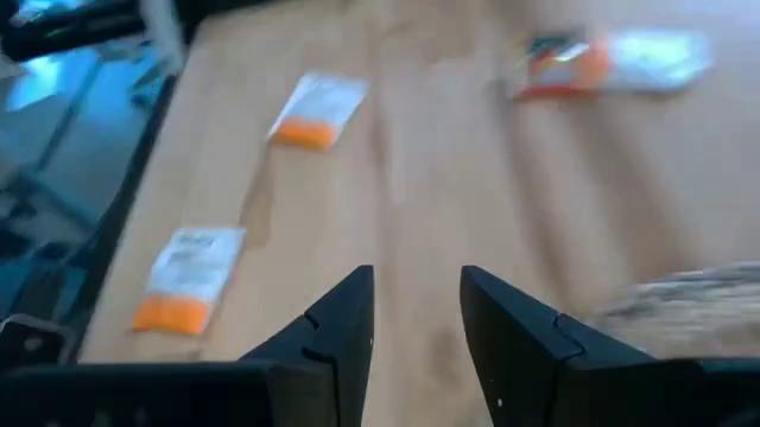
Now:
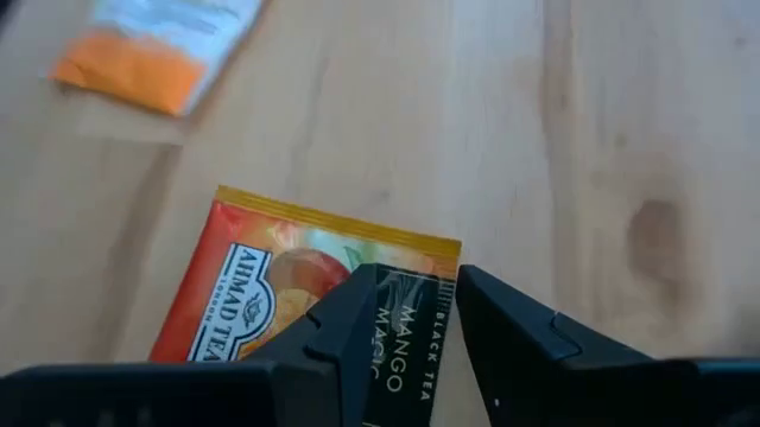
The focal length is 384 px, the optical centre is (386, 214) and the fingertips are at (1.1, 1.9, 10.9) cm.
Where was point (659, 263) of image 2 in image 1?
[448, 367]
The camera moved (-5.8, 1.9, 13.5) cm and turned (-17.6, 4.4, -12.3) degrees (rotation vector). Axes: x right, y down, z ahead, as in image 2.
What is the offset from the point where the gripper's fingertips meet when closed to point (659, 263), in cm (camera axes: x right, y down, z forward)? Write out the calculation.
Same point in image 1: (448, 367)
Lens distortion: small
Corrected for the turn = (448, 367) rotated by (17.6, -4.4, 12.3) degrees = (396, 248)
Disparity in x = 396 - 659 = -263 px
Pixels from centre = 396 - 386 = 10 px
Depth = (focal length * move right - pixels from centre * move ahead) / disparity = (384 * (-5.8) - 10 * 13.5) / (-263) = (-2227.2 - 135) / (-263) = -2362.2 / (-263) = 9.0 cm
Right of the camera = (x - centre x) * depth / focal length = (659 - 386) * 9.0 / 384 = 6.4 cm
Down from the camera = (y - centre y) * depth / focal length = (263 - 214) * 9.0 / 384 = 1.1 cm
Offset = (right, down, depth) - fingertips = (6.4, 1.1, 9.0) - (1.1, 1.9, 10.9) = (5.3, -0.8, -1.9) cm
Would the fingertips close on that exact spot? no
